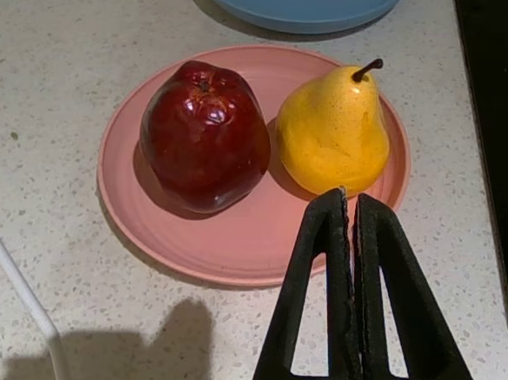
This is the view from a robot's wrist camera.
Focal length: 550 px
between the red apple seen at (x=204, y=126) and the pink plate which is further from camera
The pink plate.

Next, the distance between the red apple seen at (x=204, y=126) and the pink plate seen at (x=230, y=247).
82 mm.

depth from camera for the yellow pear
315 mm.

I need the width of the red apple seen at (x=204, y=126).
69 mm.

